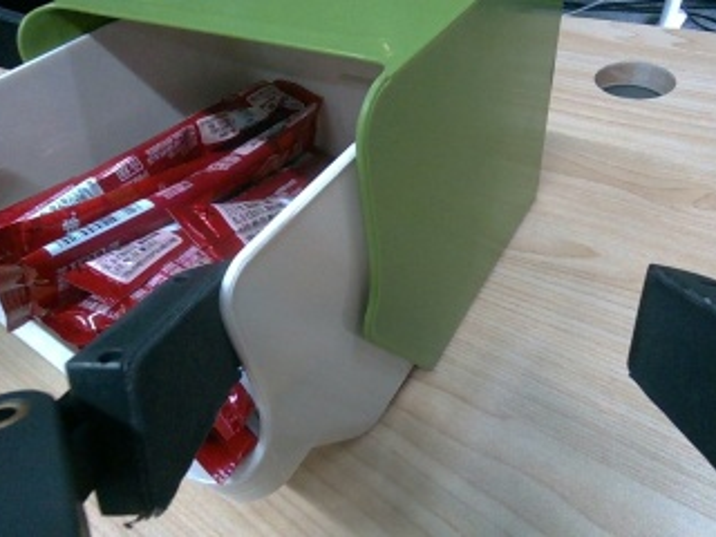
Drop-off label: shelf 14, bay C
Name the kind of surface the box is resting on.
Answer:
A light wood-grain tabletop.
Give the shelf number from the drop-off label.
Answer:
Shelf 14
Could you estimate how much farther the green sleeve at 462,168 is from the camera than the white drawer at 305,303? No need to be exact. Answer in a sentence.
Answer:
The green sleeve at 462,168 is 51 mm farther back.
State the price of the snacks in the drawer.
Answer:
Can't tell from the photo.
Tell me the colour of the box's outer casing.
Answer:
The outer casing is green.
